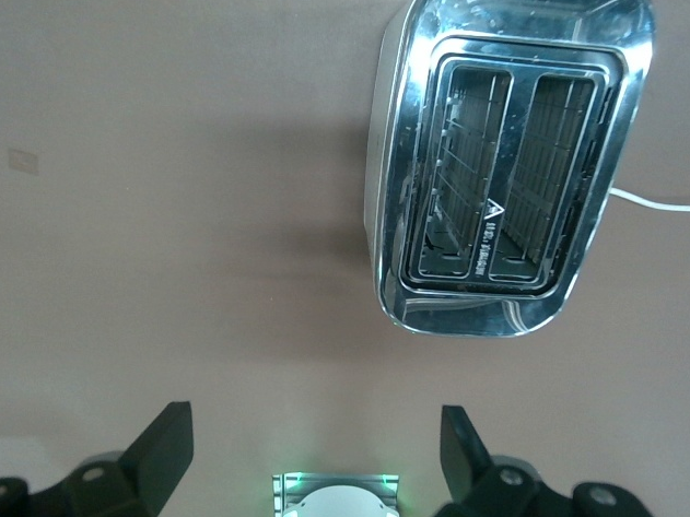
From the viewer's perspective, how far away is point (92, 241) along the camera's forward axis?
1.597 ft

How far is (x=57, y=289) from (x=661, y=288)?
743 mm

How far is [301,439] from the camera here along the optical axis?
62.1 centimetres

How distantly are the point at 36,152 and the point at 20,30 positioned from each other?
0.114 metres

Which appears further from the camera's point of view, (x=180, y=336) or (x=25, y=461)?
(x=25, y=461)

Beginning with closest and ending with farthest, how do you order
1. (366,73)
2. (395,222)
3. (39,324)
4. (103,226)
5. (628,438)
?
(395,222) → (366,73) → (103,226) → (39,324) → (628,438)

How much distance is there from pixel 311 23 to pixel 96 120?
0.784ft

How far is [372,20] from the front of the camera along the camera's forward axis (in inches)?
15.67

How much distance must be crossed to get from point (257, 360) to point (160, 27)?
1.286ft

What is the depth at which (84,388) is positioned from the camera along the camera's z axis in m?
0.577

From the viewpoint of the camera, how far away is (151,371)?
56.5 centimetres

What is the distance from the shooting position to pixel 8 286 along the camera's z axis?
1.672 feet

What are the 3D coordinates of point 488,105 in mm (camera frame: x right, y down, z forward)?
(96, -103, 283)

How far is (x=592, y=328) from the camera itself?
1.782ft

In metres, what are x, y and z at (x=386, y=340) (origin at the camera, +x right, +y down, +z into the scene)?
(0.054, 0.106, 0.548)

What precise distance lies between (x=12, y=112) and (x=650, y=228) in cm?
70.4

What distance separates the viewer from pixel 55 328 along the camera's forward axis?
0.535m

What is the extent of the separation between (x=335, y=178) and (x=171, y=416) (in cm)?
35.5

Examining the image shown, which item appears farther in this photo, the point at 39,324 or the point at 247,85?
the point at 39,324

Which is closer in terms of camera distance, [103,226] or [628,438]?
[103,226]

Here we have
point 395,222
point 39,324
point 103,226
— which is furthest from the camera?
point 39,324

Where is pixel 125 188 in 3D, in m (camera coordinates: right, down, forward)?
(-0.240, -0.076, 0.462)

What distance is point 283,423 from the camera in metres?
0.607
